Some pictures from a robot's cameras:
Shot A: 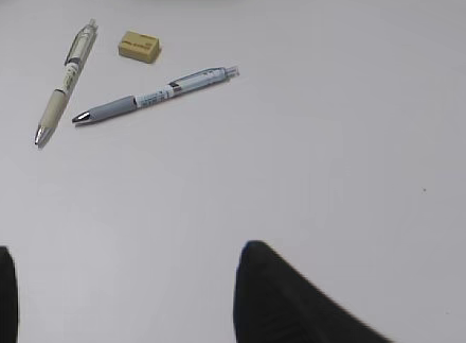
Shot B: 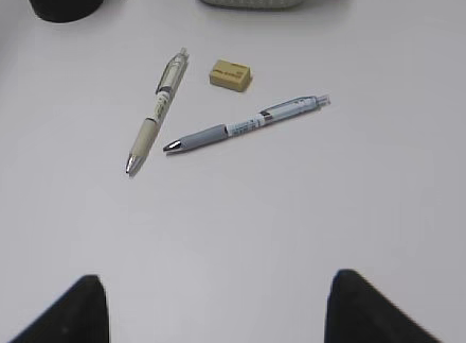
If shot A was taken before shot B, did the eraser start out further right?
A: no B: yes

A

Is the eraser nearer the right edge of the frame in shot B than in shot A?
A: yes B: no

A

